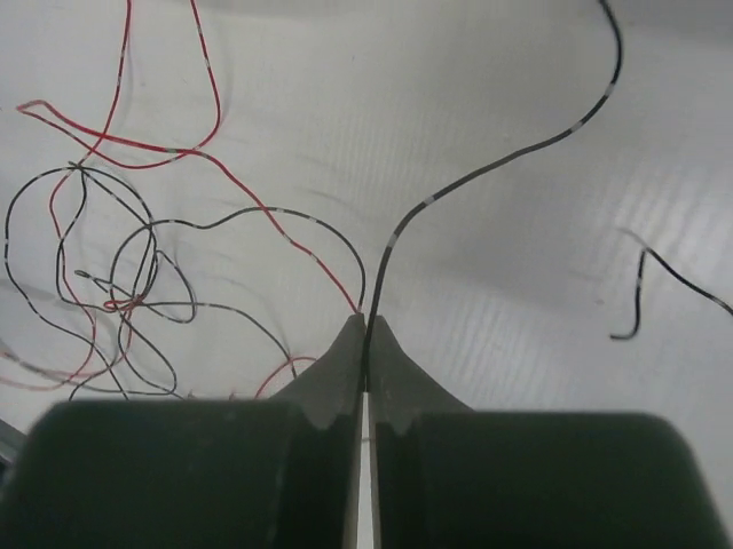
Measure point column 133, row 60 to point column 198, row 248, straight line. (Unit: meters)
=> Around 0.110 meters.
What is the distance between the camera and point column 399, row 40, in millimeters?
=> Looks like 188 millimeters.
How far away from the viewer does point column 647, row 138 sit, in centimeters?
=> 16.0 centimeters, roughly.
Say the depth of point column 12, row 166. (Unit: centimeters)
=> Its depth is about 30.9 centimeters.
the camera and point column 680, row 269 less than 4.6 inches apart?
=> no
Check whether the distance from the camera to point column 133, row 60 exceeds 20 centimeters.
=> yes
